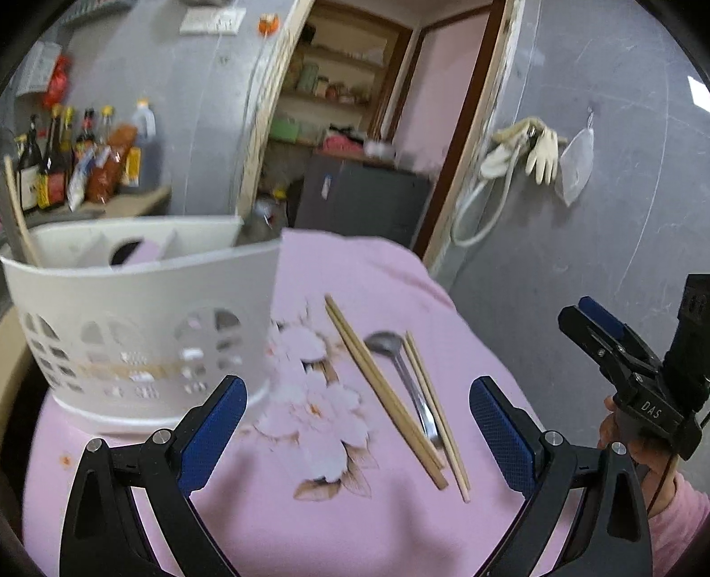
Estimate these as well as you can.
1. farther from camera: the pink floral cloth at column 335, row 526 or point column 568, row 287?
point column 568, row 287
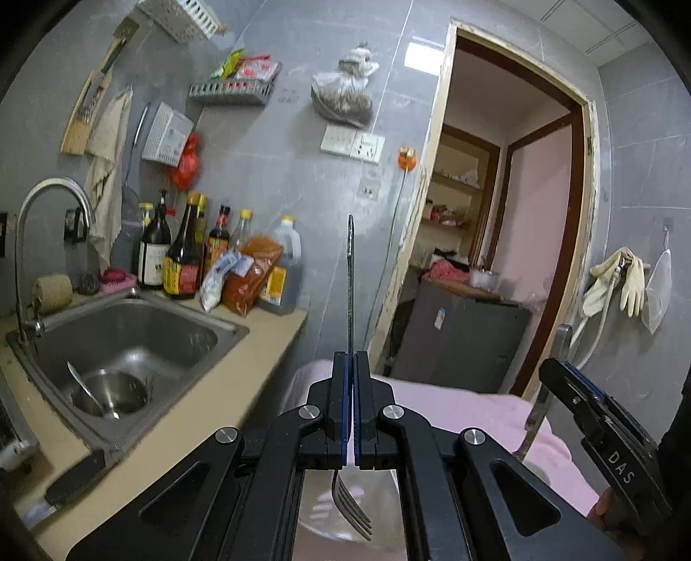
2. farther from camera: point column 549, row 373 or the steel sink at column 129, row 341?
steel sink at column 129, row 341
